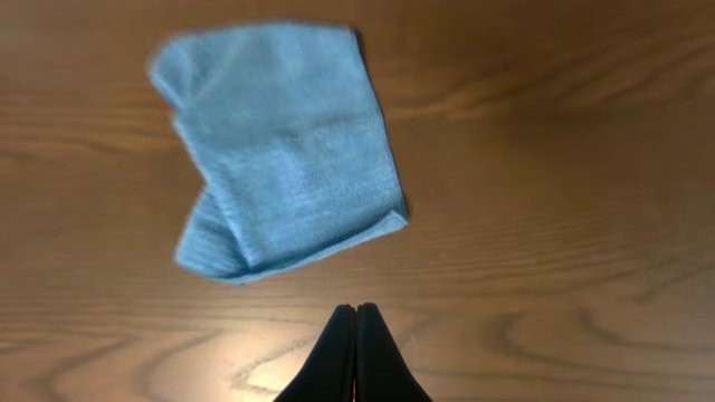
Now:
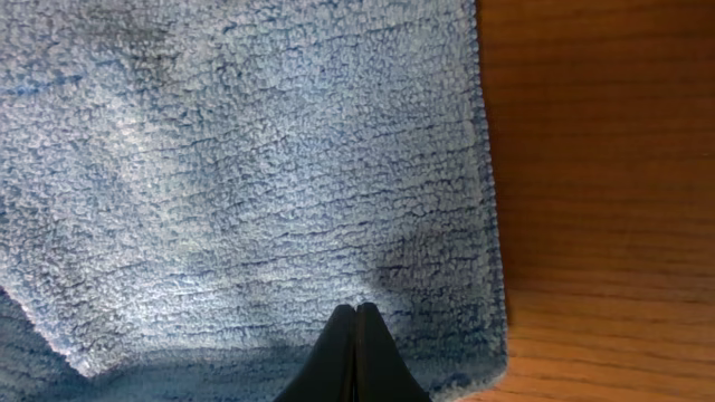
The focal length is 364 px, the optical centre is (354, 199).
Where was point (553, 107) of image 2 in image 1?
[407, 150]
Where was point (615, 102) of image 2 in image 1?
[422, 147]
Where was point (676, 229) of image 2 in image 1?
[444, 179]
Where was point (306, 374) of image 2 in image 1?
on the gripper
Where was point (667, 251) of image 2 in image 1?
[444, 186]
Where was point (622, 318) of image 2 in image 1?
[438, 208]
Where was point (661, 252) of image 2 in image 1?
[443, 186]
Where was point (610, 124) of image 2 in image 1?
[422, 153]
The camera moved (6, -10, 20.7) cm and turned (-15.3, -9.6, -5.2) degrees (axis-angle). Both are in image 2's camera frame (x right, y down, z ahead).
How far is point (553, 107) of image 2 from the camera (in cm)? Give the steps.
Match in image 1: (407, 150)
Lens distortion: small
Without the rotation = (407, 150) rotated by (15.3, 9.6, 5.2) degrees = (488, 49)
Disparity in x = 488 - 553 = -65 px
Pixels from centre = 488 - 354 = 134 px
Depth = (focal length · move right - pixels from centre · move ahead) / disparity = (364 · 6 - 134 · 20.7) / (-65) = (2184 - 2773.8) / (-65) = -589.8 / (-65) = 9.1 cm
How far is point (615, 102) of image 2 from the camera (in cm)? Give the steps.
Match in image 1: (422, 147)
Lens distortion: small
Without the rotation = (422, 147) rotated by (15.3, 9.6, 5.2) degrees = (506, 46)
Disparity in x = 506 - 615 = -109 px
Pixels from centre = 506 - 354 = 152 px
Depth = (focal length · move right - pixels from centre · move ahead) / disparity = (364 · 6 - 152 · 20.7) / (-109) = (2184 - 3146.4) / (-109) = -962.4 / (-109) = 8.8 cm
